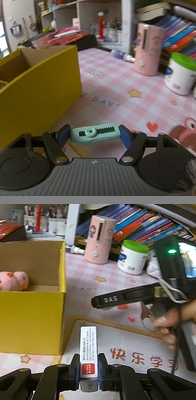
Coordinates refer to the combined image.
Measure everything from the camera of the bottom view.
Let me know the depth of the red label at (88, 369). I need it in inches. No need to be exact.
5 in or so.
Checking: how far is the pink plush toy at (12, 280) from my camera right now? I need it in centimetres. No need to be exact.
33 cm, roughly.
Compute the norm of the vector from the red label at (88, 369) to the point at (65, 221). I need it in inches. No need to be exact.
It's about 31 in.
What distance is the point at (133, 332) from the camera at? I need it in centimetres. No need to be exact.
About 34 cm from the camera.
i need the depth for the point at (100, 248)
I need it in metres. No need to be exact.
About 0.56 m.
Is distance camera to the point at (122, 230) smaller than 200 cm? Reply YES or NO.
YES
